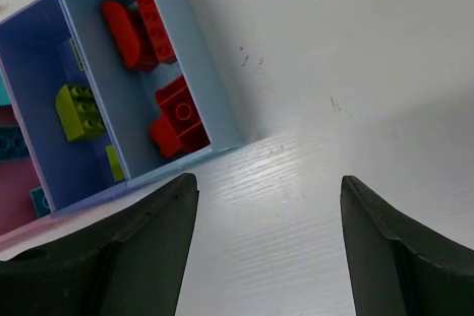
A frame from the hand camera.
Would pushing the yellow-green brick @ (77, 111) toward the gripper mean moving it rightward in the camera's view? -> Yes
If only the right half of the picture were kept, would the yellow-green brick @ (77, 111) be cropped out? -> Yes
